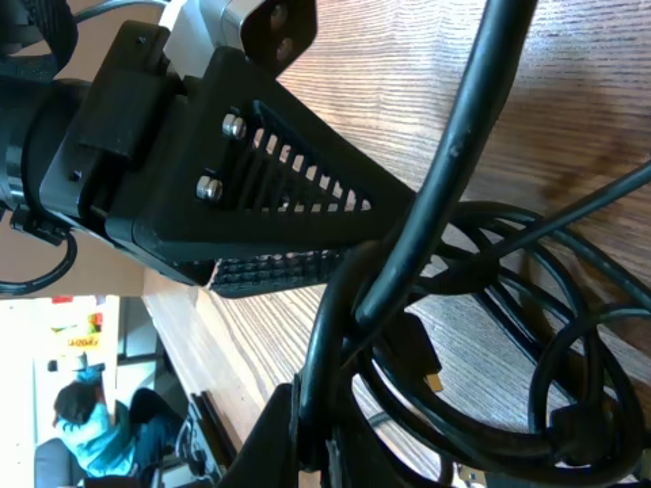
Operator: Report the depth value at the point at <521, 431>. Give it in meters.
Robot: The depth is 0.192 m.
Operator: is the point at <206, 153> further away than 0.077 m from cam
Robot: Yes
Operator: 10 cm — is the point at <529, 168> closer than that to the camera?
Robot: No
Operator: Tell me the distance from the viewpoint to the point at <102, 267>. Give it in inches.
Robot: Close to 32.4 in.
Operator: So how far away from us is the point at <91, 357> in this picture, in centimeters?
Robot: Estimated at 208.7 cm.
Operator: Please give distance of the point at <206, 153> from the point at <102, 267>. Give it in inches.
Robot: That's roughly 31.6 in.
